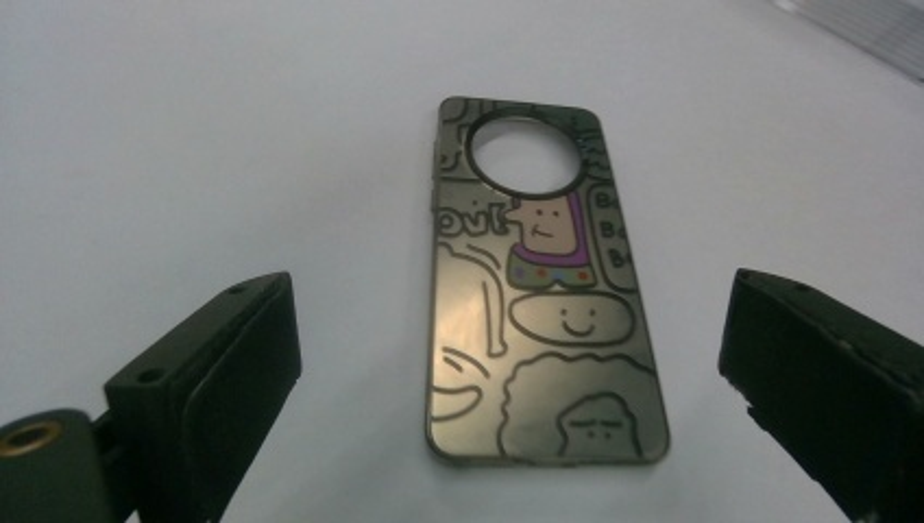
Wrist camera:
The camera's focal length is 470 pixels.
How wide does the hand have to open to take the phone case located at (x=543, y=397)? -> roughly 7.7 cm
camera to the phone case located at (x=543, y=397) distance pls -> roughly 15.4 cm
